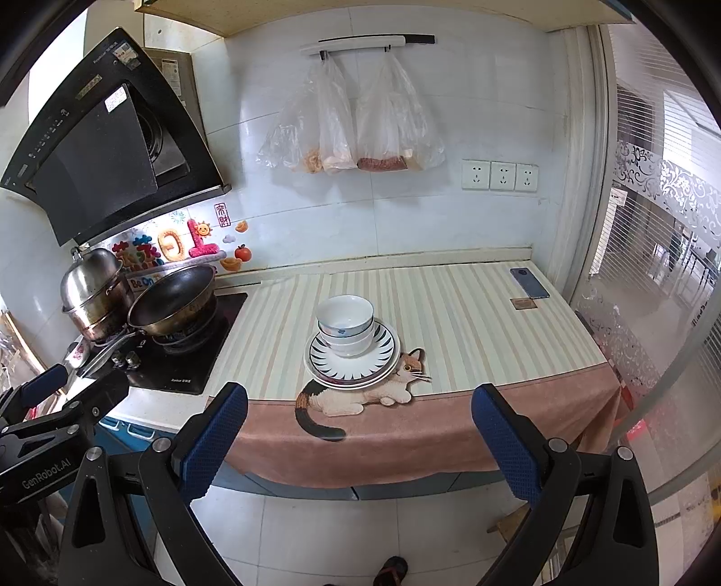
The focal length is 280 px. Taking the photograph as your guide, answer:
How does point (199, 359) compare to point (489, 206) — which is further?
point (489, 206)

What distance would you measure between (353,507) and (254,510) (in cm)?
45.7

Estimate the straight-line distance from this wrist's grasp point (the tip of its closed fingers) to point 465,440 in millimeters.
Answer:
459

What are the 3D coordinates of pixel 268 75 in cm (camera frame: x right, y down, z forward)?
(-24.6, -60.1, 51.7)

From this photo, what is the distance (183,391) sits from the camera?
22.27 inches

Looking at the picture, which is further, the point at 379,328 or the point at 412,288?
the point at 412,288

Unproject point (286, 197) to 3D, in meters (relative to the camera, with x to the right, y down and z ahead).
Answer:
(-0.222, -0.313, 0.758)

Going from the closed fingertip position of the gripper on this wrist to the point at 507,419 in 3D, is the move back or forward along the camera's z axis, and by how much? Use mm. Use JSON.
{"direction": "back", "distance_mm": 48}

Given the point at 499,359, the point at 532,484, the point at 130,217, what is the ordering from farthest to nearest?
the point at 130,217 → the point at 499,359 → the point at 532,484

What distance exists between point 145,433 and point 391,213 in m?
0.961

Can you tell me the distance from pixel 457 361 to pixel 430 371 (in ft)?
0.222

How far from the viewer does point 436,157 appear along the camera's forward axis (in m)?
0.638

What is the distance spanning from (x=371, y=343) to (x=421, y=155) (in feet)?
1.555

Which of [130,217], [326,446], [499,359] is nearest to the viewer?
[326,446]

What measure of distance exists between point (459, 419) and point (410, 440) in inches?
3.98

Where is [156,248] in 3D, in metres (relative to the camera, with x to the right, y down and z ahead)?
(-0.774, -0.211, 0.825)

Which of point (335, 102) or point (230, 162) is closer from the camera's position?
point (335, 102)

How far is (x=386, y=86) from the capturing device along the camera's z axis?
524mm

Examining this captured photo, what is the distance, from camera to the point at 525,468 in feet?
0.208

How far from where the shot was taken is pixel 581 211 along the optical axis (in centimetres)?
60.8

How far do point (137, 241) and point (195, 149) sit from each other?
541 millimetres

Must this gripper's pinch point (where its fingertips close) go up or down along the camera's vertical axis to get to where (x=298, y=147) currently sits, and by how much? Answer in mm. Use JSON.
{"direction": "up", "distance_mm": 424}

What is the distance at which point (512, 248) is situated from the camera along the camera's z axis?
0.851 m

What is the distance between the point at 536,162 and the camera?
0.660m

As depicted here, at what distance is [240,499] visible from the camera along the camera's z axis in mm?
966

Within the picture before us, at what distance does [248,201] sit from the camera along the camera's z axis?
0.758 meters

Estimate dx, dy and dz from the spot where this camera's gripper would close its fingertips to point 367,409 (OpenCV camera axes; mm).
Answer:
(9, 169, 385)
